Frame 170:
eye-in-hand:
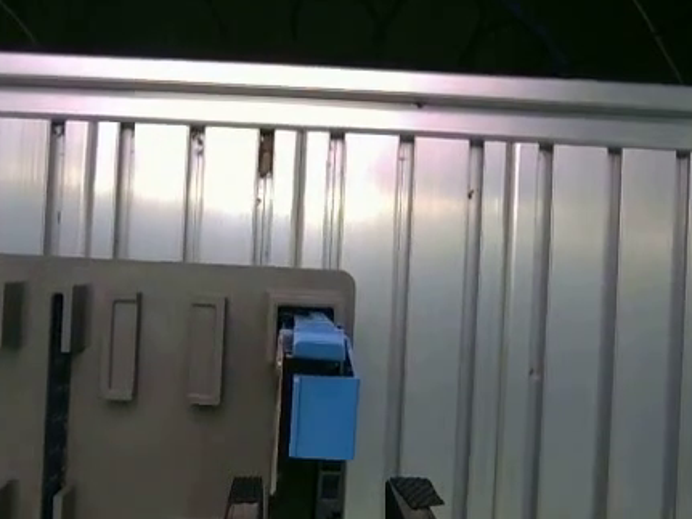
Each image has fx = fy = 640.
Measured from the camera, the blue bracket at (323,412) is 200 mm away.
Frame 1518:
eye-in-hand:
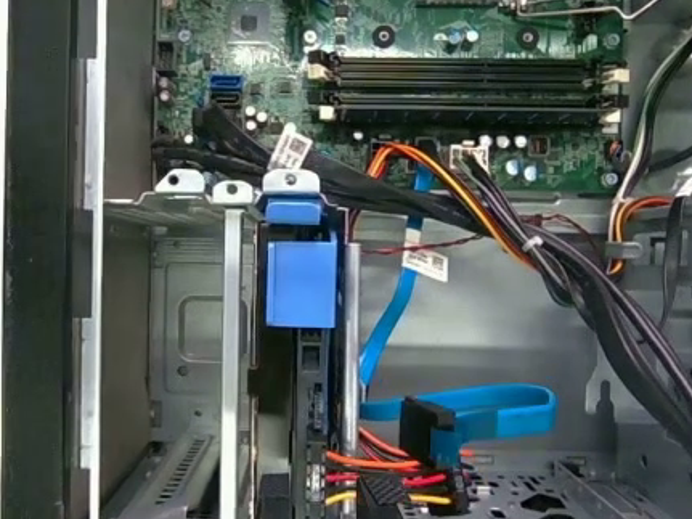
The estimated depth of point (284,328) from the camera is 199 mm.
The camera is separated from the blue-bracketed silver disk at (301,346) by 201 mm.
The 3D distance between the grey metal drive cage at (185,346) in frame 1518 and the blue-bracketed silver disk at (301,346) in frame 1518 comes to 160 mm.
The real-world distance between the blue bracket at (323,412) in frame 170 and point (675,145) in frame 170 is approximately 289 mm.
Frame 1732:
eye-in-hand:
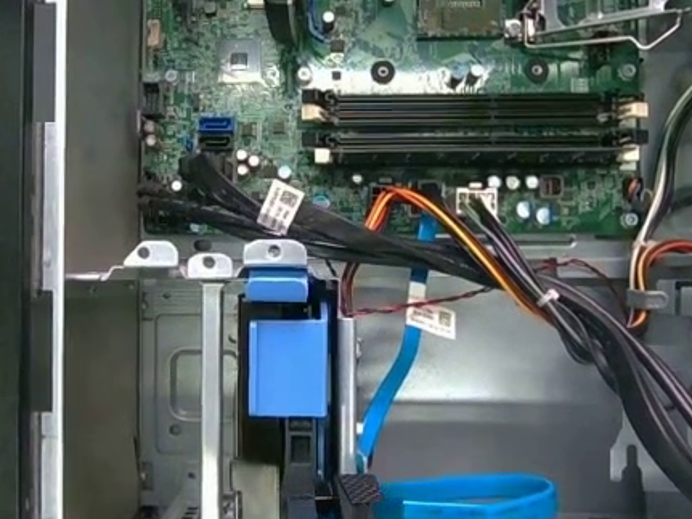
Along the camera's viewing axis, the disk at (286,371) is 173 mm out.
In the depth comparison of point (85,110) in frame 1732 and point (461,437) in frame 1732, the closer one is point (85,110) in frame 1732.
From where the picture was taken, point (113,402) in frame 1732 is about 273 mm away.
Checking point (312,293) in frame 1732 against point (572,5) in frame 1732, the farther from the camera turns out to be point (572,5) in frame 1732.
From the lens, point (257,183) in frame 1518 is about 282 mm away.
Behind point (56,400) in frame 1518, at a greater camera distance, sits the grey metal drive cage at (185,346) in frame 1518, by 166 mm.
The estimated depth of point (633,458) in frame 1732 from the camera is 277 mm.
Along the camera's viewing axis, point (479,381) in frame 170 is 369 mm out.
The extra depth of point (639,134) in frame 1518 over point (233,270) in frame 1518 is 146 mm.
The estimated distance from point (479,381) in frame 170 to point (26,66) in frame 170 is 314 mm.
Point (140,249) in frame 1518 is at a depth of 316 mm.
